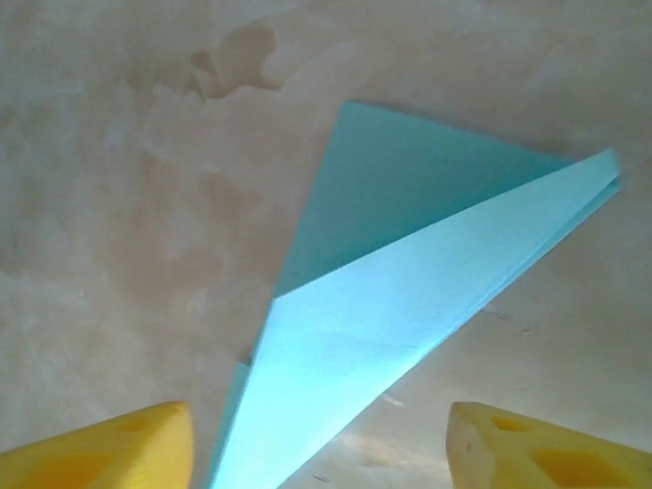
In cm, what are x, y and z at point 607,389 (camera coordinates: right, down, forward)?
(7.8, 4.1, 12.6)

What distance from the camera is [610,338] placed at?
12.6 centimetres

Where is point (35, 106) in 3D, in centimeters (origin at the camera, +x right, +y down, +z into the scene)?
(-14.9, -7.1, 23.0)

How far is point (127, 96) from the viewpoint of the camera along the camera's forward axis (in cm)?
20.3

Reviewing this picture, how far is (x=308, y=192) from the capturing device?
0.17 metres

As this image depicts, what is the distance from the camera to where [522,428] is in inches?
3.03

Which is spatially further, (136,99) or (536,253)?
(136,99)

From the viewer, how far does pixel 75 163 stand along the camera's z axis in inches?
8.51

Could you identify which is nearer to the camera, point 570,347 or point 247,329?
point 570,347

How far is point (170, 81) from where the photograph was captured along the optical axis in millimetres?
193

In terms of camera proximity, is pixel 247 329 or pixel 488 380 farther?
pixel 247 329

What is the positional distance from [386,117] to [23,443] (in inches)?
9.58

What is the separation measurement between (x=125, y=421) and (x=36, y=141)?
0.20 metres

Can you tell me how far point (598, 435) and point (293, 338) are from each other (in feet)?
0.30

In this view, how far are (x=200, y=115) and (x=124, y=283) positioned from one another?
0.269ft

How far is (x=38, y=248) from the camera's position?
0.23m

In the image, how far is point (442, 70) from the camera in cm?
14.6

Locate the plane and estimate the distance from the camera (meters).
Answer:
[411, 300], 0.139 meters
